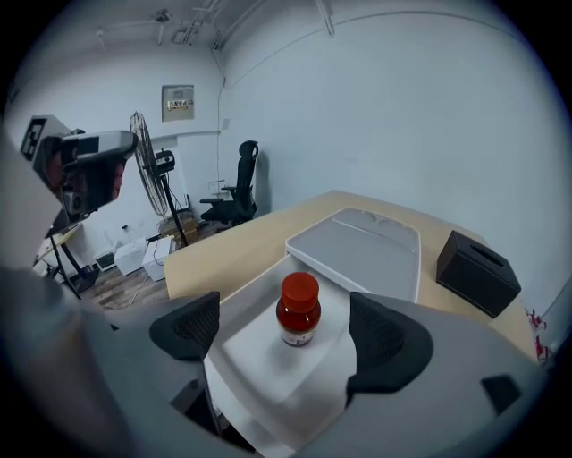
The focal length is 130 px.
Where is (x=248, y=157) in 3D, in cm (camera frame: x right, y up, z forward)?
(-35.1, 63.1, 115.1)

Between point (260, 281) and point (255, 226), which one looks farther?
point (255, 226)

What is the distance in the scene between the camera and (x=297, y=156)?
1109mm

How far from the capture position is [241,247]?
1.112ft

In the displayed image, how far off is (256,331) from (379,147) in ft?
3.307

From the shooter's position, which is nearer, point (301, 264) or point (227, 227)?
point (301, 264)

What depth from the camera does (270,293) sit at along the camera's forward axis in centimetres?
19.4

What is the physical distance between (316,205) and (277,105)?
1.123 m

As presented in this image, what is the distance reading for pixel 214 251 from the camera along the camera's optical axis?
0.320 metres

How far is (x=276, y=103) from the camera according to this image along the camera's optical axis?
1009mm

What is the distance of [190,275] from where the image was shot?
0.244m

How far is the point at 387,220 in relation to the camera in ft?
0.911

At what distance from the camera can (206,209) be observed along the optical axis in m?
2.008

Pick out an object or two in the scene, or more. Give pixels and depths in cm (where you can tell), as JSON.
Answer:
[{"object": "black tissue box", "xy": [479, 267]}, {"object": "small bottle", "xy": [298, 309], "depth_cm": 9.6}, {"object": "open white box", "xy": [267, 358]}]

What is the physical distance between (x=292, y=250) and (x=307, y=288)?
0.101 metres

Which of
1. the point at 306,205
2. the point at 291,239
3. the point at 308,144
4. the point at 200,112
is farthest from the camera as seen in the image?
the point at 200,112

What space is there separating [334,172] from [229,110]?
1806mm

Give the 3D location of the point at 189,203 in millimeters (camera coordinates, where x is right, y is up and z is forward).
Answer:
(-1406, 329, 1724)
